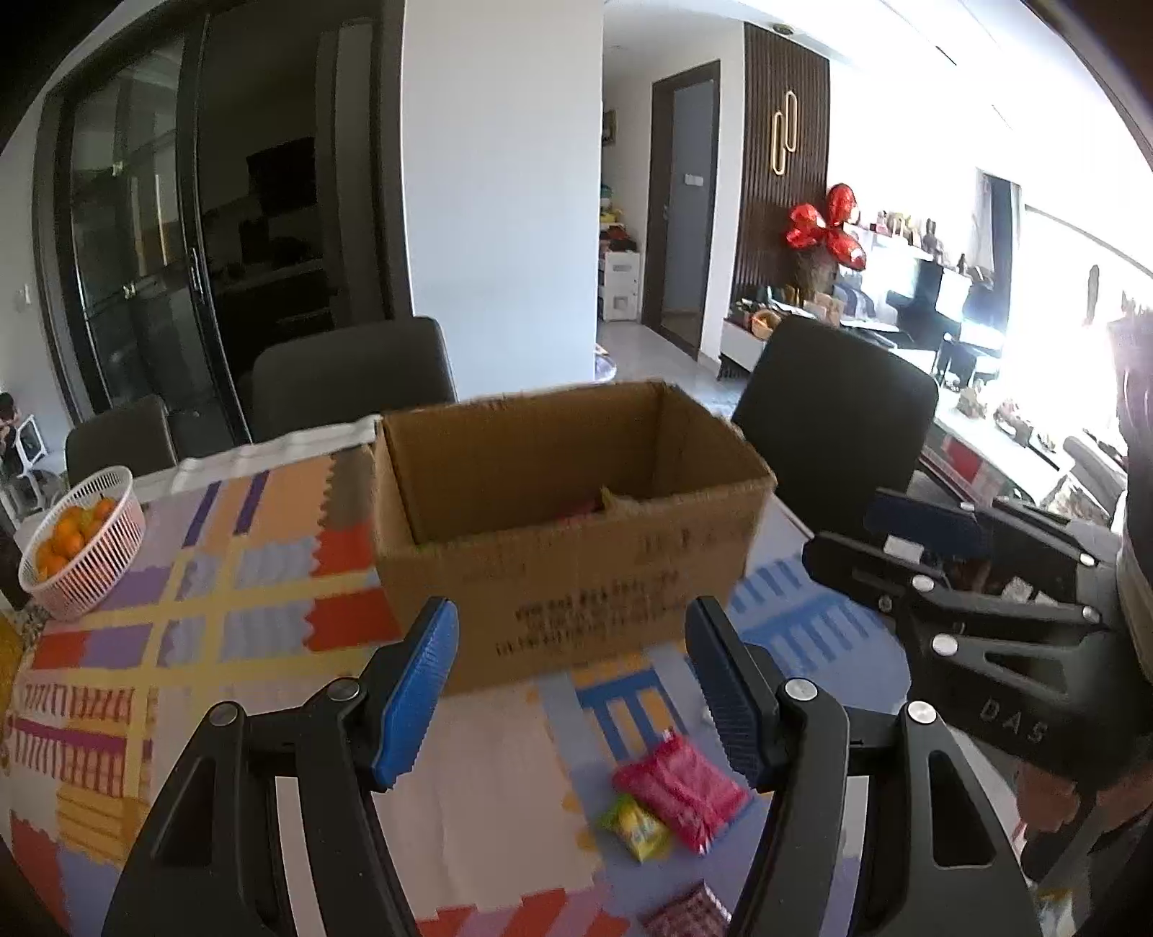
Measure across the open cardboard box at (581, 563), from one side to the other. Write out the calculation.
Real size ≈ 20.2 cm
Opposite edges: (552, 389), (598, 660)
Size in pixels = sqrt((598 - 552)^2 + (660 - 389)^2) = 275 px
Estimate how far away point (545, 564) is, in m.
0.223
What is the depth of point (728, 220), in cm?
208.4
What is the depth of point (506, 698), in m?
0.288
